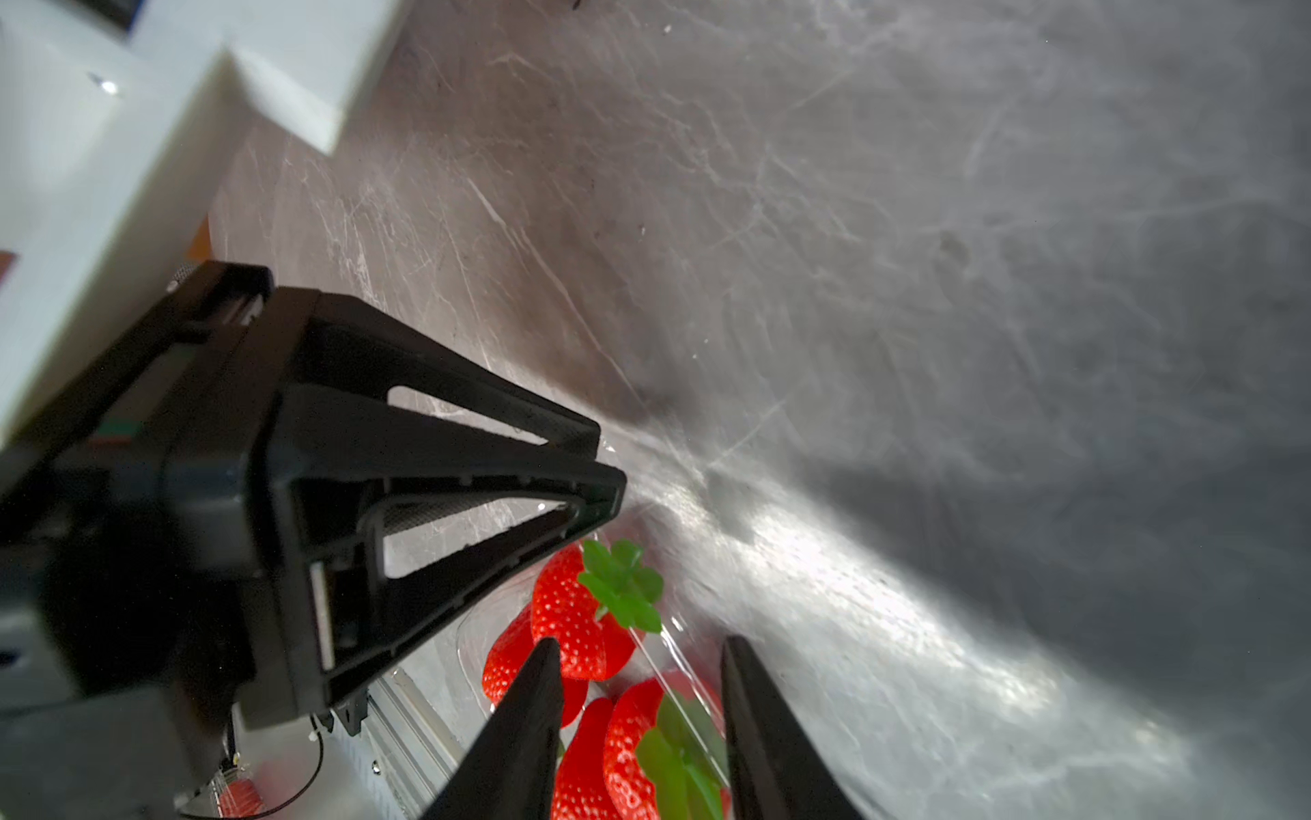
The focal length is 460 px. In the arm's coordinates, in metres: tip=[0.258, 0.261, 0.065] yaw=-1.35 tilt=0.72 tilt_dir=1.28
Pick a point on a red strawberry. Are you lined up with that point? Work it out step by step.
Red strawberry: at (575, 793)
Where the gripper would land if lowered straight down: (752, 563)
Offset right in the picture ≈ -0.040 m
Offset up in the picture ≈ -0.070 m
Picture right, in the arm's axes = (cos(yaw), sin(yaw)) = (cos(-1.35), sin(-1.35)) = (0.219, -0.976)
Picture up, in the arm's axes = (-sin(yaw), cos(yaw)) = (0.976, 0.219)
Move = offset right · picture right + offset up · picture up = -0.040 · (0.219, -0.976) + (-0.070) · (0.976, 0.219) = (-0.077, 0.024) m
Target = tip + move = (0.258, 0.261) + (-0.077, 0.024) = (0.181, 0.285) m
Distance to move = √((-0.077)² + 0.024²) = 0.081 m
Lined up (within 0.02 m)? 0.081 ≥ 0.02, so no
